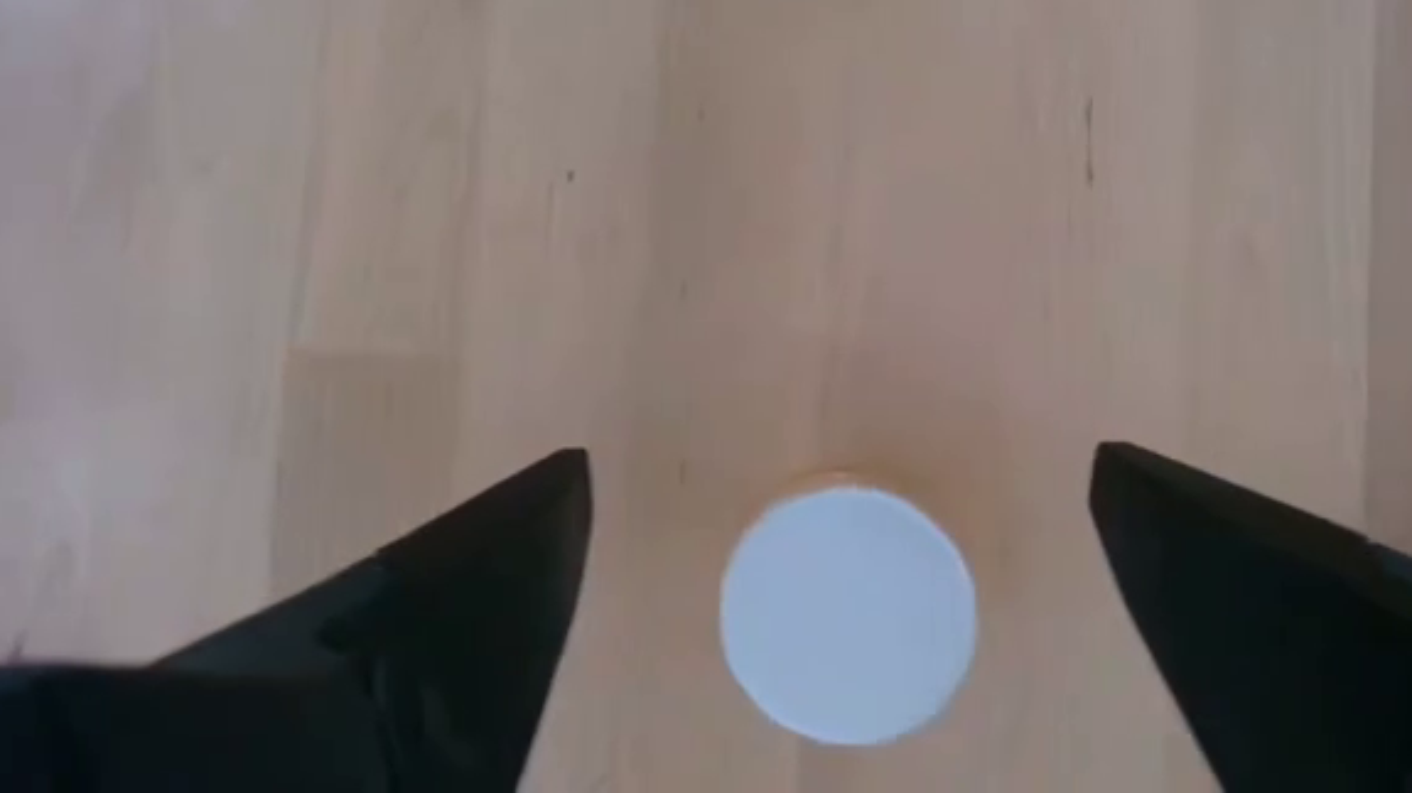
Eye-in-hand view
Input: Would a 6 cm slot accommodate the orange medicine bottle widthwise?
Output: Yes
